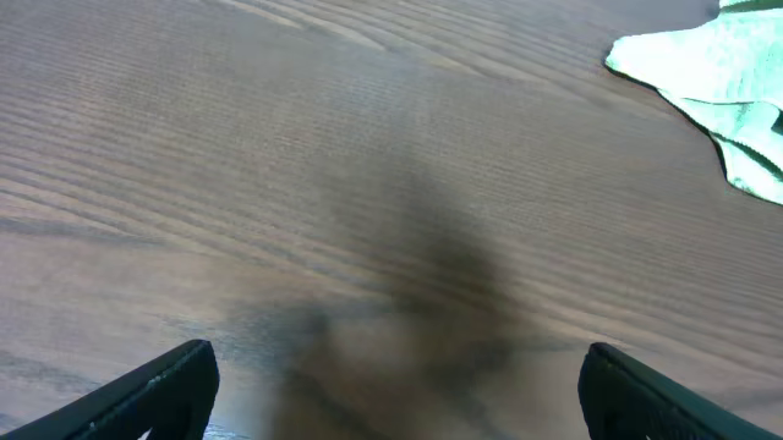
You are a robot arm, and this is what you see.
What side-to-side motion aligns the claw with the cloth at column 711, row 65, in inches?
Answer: Looks like 10.8in to the right.
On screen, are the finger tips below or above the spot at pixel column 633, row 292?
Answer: The finger tips appear below the spot at pixel column 633, row 292 in the image.
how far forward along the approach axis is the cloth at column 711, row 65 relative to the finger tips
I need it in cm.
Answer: Still 29.5cm.
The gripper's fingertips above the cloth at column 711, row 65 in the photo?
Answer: No.
